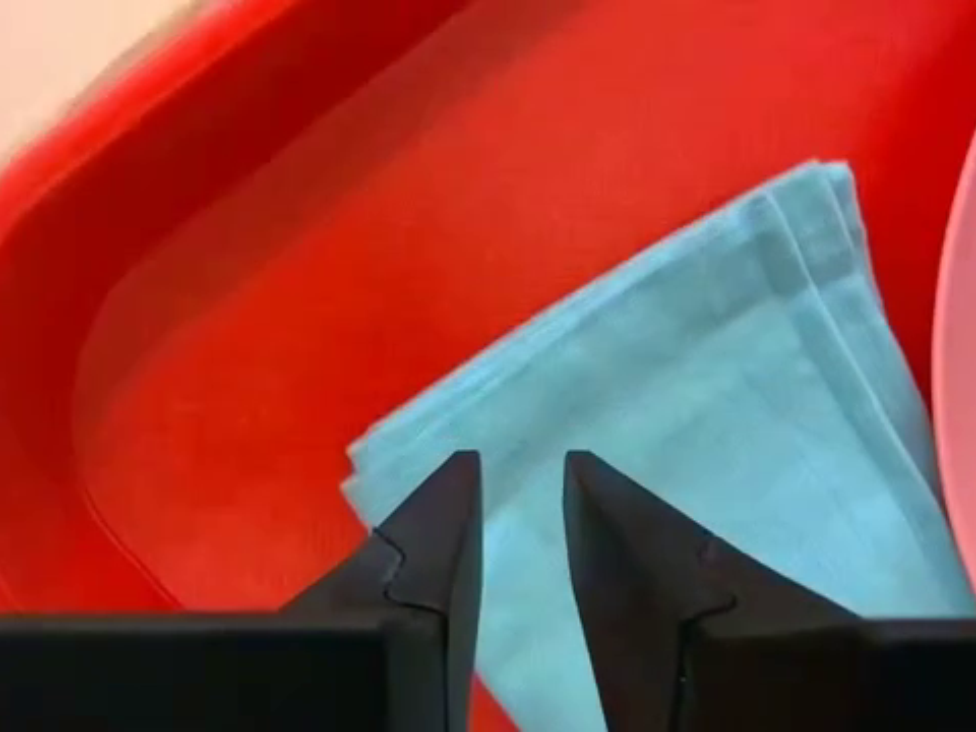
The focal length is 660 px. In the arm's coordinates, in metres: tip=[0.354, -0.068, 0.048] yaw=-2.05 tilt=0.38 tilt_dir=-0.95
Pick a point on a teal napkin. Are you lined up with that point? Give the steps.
Teal napkin: at (712, 369)
Spot straight below the gripper: (482, 453)
Error right in the image ≈ 0.055 m
Error up in the image ≈ 0.018 m
Image right, in the arm's axes = (cos(yaw), sin(yaw)) = (cos(-2.05), sin(-2.05)) = (-0.461, -0.887)
Image up, in the arm's axes = (-sin(yaw), cos(yaw)) = (0.887, -0.461)
Move = error right × image right + error up × image up = 0.055 × (-0.461, -0.887) + 0.018 × (0.887, -0.461) = (-0.009, -0.057) m
New position = tip + move = (0.354, -0.068) + (-0.009, -0.057) = (0.345, -0.125) m
Length of the move = √((-0.009)² + (-0.057)²) = 0.058 m
Lined up (within 0.02 m)? 0.058 ≥ 0.02, so no
